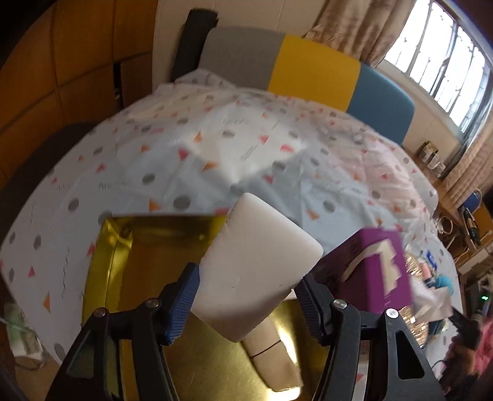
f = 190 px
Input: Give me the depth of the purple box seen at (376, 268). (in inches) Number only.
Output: 6.2
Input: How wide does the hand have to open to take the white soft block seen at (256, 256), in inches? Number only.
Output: 2.3
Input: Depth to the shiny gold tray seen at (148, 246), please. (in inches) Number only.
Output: 10.0
